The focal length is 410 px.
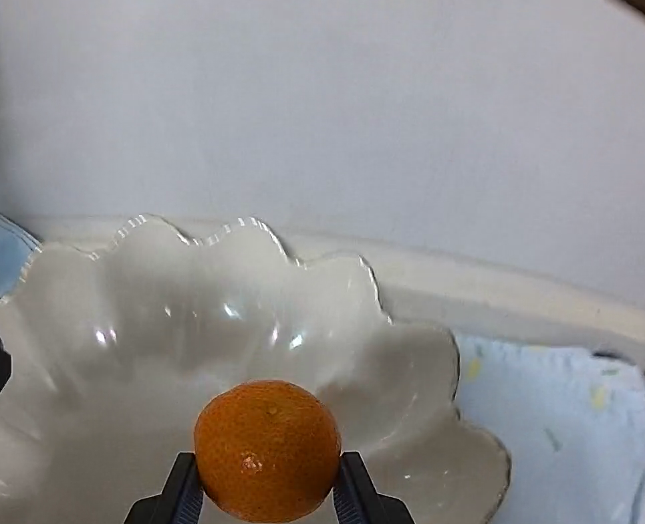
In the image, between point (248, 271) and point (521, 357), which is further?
point (521, 357)

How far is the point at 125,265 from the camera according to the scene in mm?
221

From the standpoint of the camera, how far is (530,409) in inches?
8.83

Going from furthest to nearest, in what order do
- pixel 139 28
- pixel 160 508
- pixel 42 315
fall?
pixel 42 315 → pixel 139 28 → pixel 160 508

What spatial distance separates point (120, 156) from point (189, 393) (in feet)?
0.481

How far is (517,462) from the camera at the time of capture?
19.9 centimetres

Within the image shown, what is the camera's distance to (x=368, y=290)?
0.209 m

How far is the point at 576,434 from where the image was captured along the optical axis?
21.0 cm

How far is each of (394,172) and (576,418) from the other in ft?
0.622

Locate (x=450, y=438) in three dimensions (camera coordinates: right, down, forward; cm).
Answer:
(5.6, 7.1, 15.6)

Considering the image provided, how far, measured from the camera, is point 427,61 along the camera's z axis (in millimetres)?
181

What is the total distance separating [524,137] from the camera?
0.198 metres

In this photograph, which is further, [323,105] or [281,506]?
[323,105]

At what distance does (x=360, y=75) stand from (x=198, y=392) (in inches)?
7.40

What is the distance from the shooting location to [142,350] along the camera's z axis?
220 millimetres

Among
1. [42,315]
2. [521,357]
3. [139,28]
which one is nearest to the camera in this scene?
[139,28]

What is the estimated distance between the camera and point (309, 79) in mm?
192

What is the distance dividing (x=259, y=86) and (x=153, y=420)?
7.23 inches

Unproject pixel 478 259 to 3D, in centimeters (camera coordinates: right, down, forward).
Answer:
(10.1, -0.5, 25.3)

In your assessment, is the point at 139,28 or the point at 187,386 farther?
the point at 187,386

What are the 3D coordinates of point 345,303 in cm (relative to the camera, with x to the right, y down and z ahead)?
(1.2, 2.1, 21.2)

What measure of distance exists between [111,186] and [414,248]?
0.193 m

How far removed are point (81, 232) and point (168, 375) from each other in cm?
12.6
